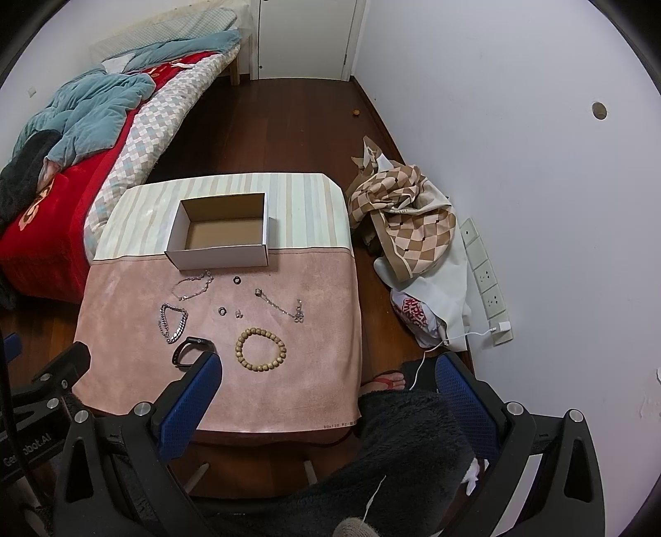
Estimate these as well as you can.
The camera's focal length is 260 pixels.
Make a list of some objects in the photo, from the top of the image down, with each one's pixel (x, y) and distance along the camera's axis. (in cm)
1. brown checkered cloth: [414, 223], 83.9 cm
2. white cardboard box: [222, 231], 46.4 cm
3. white power strip: [497, 314], 66.3 cm
4. wooden bead bracelet: [281, 356], 37.9 cm

